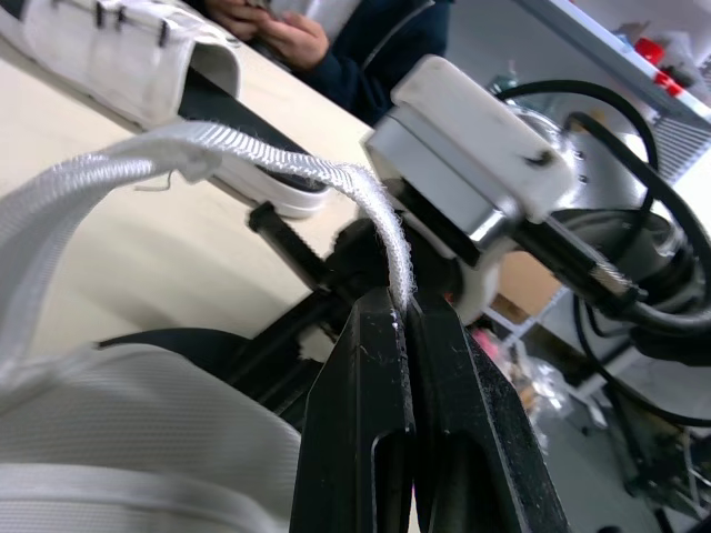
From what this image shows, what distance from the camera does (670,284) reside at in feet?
0.785

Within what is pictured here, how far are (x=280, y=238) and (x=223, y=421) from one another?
8.8 cm

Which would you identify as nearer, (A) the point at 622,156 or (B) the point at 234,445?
(B) the point at 234,445

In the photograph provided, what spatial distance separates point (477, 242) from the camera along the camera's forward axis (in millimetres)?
101

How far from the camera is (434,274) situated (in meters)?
0.156

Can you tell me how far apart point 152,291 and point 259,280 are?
0.064 m

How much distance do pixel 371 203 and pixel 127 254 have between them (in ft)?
0.545

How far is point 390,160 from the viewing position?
105 millimetres

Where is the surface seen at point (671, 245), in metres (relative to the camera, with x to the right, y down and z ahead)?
(0.158, -0.011, 0.217)

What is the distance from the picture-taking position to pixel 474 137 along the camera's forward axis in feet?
0.324

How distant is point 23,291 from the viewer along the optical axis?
0.310 feet

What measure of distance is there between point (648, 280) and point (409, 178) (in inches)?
7.96

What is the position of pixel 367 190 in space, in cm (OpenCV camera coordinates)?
(0.2, -1.8, 10.1)

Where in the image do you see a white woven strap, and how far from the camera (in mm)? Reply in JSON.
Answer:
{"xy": [367, 189], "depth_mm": 101}

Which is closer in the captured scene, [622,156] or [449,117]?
[449,117]

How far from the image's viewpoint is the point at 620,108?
18.0 centimetres

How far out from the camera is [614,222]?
181mm

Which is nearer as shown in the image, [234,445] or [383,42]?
[234,445]
